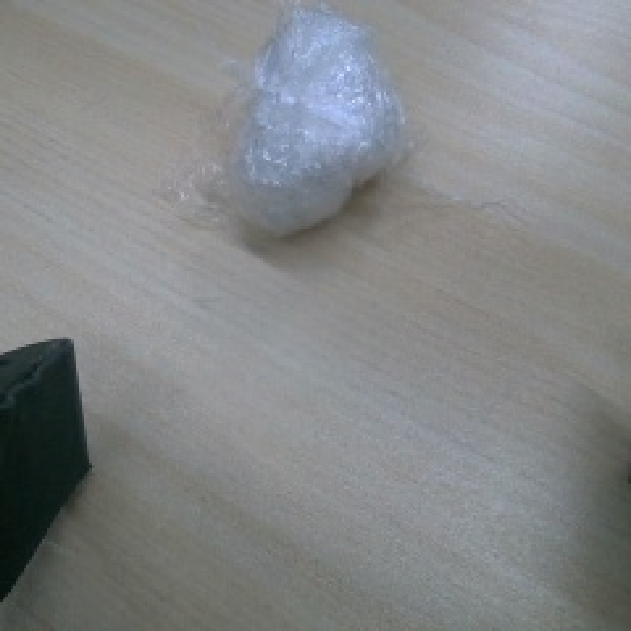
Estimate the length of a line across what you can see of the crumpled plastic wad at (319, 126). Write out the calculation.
Real span ≈ 3.2 cm
Edges: (248, 104), (399, 152)
Apparent span = √((399 - 248)² + (152 - 104)²) = 158 px
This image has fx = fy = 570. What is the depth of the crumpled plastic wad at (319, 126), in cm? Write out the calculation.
Depth = focal length × real span / apparent span = 570 × 3.2 / 158 = 11.5 cm
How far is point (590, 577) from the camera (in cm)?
9.2
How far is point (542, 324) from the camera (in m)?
0.113
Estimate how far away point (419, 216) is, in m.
0.125
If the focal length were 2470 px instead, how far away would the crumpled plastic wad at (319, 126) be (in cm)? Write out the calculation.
Depth = focal length × real span / apparent span = 2470 × 3.2 / 158 = 50.0 cm
